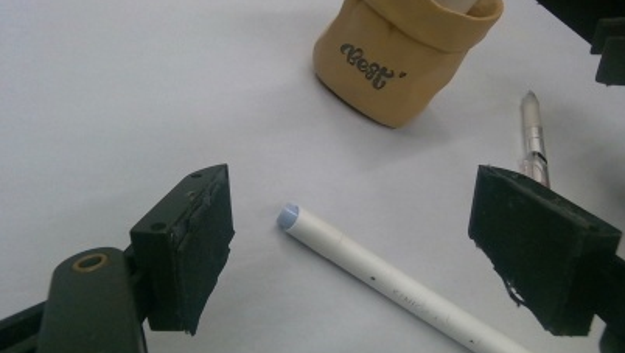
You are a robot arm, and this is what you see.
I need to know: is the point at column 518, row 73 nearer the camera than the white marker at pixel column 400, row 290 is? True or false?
False.
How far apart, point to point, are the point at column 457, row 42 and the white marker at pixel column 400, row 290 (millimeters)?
120
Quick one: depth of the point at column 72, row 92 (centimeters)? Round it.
16
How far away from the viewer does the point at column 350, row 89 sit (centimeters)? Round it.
20
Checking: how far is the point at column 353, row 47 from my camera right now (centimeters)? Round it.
18
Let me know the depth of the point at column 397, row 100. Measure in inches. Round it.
8
